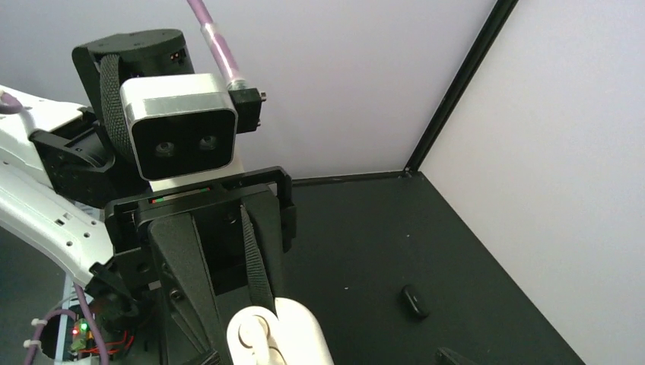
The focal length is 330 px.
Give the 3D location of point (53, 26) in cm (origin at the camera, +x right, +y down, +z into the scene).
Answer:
(-38.3, -22.6, 47.0)

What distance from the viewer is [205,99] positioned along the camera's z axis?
12.5 centimetres

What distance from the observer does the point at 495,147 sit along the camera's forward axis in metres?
0.772

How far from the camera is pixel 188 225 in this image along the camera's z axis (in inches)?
5.94

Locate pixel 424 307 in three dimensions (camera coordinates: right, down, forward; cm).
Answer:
(19.6, 22.9, 60.5)

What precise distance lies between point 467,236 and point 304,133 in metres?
0.476

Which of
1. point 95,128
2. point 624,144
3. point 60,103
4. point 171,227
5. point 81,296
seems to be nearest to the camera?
point 171,227

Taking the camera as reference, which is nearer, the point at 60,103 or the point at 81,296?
the point at 60,103

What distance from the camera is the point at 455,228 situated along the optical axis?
0.827m

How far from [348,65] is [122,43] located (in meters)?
0.563

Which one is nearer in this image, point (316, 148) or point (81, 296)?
point (81, 296)

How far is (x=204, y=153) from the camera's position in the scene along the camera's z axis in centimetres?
14.1

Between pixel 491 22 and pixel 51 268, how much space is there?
3.181 feet

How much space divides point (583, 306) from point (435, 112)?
545 millimetres

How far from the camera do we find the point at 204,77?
13.3 cm

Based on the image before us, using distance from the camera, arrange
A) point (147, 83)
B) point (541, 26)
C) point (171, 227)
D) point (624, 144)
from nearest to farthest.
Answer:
point (147, 83), point (171, 227), point (624, 144), point (541, 26)

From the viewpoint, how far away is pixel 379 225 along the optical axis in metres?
0.764

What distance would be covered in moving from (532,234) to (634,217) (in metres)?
0.181

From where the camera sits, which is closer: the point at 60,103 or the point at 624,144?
the point at 60,103

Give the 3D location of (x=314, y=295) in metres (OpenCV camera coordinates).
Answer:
(-0.008, 0.199, 0.587)

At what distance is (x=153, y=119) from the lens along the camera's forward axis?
0.375 ft

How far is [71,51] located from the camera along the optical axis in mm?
497

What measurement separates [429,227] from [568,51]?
452mm
